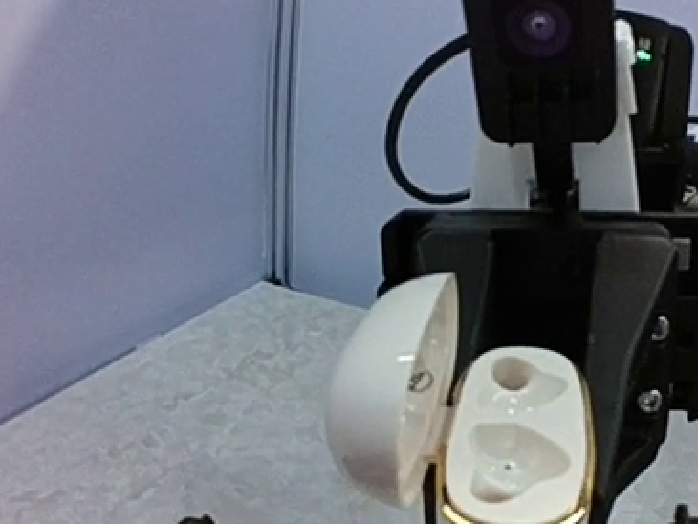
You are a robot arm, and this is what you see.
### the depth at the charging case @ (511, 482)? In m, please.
0.084 meters

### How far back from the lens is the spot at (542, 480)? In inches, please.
3.3 inches

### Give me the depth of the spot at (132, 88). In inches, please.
27.4 inches

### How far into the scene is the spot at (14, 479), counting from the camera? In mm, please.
520 millimeters

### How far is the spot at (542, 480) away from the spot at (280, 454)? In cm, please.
53.6 centimeters

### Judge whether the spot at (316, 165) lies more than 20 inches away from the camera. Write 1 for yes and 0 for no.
1

